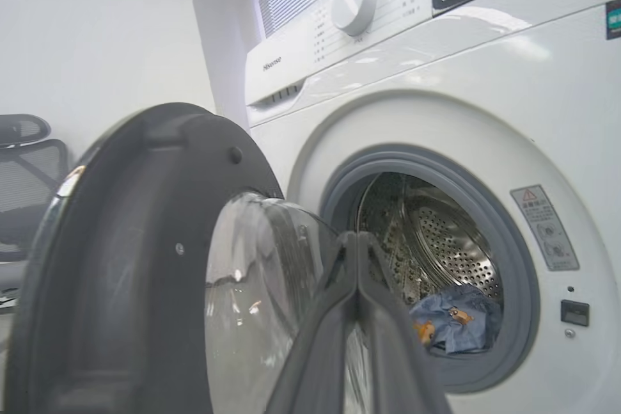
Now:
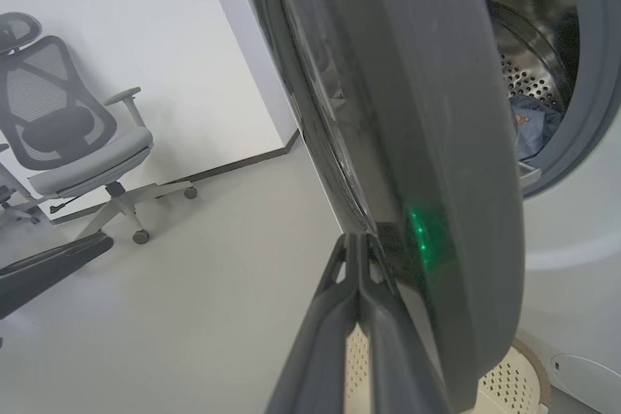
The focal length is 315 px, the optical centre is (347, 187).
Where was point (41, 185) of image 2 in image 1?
out of view
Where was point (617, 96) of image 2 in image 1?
[532, 335]
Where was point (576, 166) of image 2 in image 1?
[510, 378]
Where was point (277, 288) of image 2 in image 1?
out of view
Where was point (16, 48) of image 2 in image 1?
[18, 144]
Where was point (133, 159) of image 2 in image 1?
hidden
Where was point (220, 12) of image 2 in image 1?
hidden
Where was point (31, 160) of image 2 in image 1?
out of view
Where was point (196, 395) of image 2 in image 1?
out of view
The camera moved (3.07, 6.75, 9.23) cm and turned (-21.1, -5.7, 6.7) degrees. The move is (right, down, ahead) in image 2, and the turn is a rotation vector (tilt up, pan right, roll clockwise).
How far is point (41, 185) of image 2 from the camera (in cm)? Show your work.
In image 1: out of view, so can't triangulate
Estimated depth ≈ 128.1 cm
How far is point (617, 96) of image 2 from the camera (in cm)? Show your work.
In image 1: (532, 335)
Lens distortion: too large to triangulate
Estimated depth ≈ 20.5 cm
